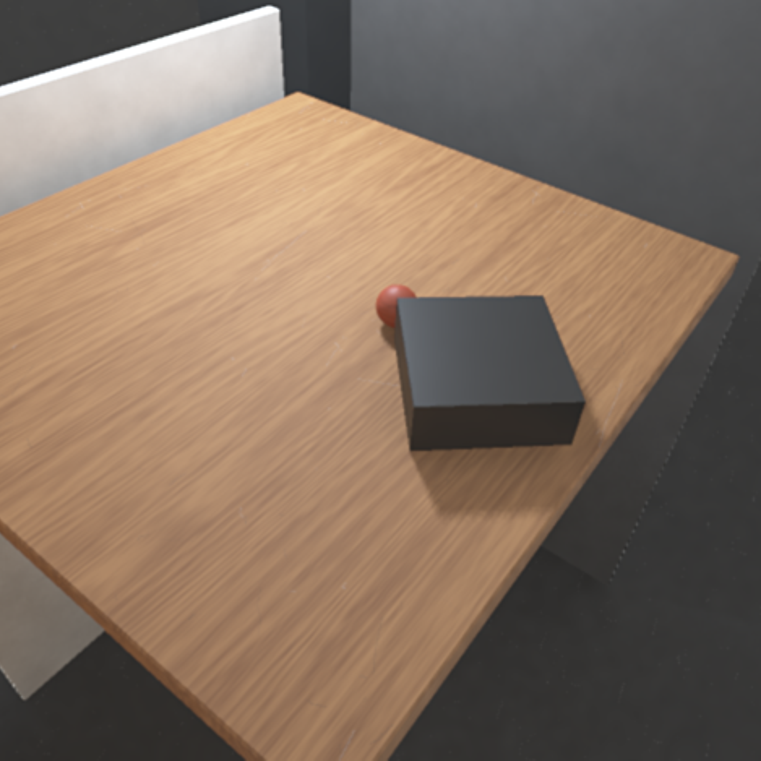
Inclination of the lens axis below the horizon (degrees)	44°
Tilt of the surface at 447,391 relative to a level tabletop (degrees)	0°
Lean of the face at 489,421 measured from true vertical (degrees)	0°
